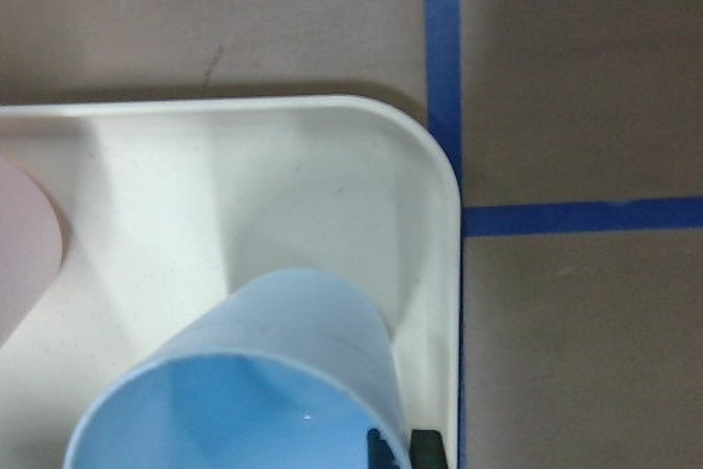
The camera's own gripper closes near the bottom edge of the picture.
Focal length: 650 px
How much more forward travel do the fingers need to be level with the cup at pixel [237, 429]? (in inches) 1.5 in.
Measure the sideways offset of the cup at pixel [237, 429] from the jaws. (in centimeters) Left: 5.0 cm.
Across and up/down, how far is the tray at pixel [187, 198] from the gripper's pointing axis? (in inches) Left: 2.7 in, up: 2.5 in.
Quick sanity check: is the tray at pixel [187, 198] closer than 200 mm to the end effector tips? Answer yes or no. Yes.
